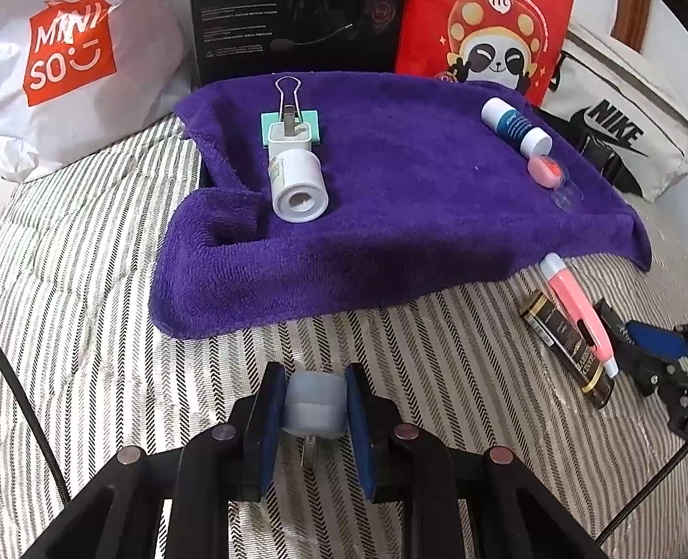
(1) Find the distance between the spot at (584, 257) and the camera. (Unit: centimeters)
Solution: The z-distance from the camera to the spot at (584, 257) is 19.3 cm.
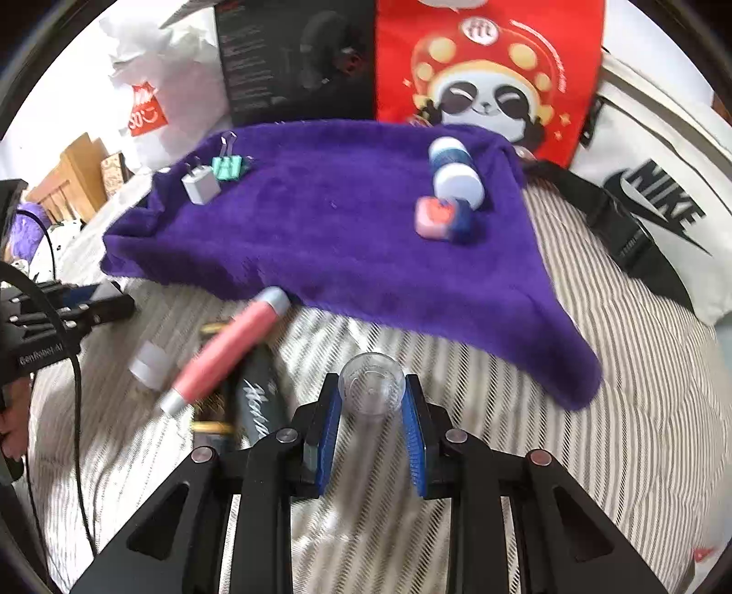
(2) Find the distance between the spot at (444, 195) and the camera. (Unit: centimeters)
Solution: The z-distance from the camera to the spot at (444, 195) is 18.8 cm.
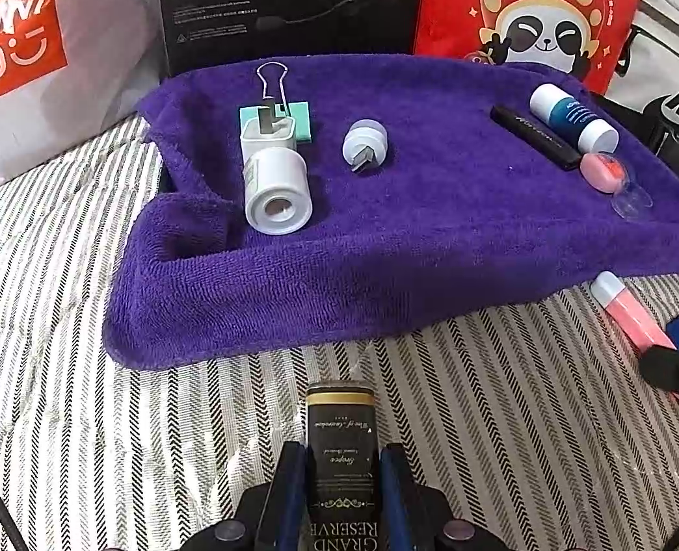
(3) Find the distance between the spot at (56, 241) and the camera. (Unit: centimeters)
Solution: The z-distance from the camera to the spot at (56, 241) is 18.7 cm.
